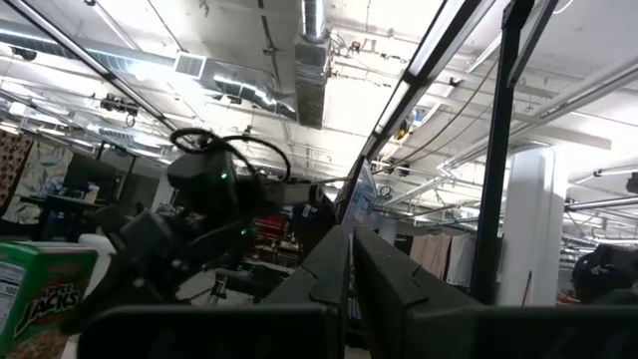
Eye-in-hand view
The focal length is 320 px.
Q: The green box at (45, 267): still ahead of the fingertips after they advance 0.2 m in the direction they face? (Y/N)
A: N.
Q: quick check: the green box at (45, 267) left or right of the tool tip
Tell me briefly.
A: For the green box at (45, 267), it's left.
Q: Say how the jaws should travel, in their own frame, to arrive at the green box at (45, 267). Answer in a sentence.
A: Go 0.276 m to the left, 0.126 m down and 0.163 m forward.
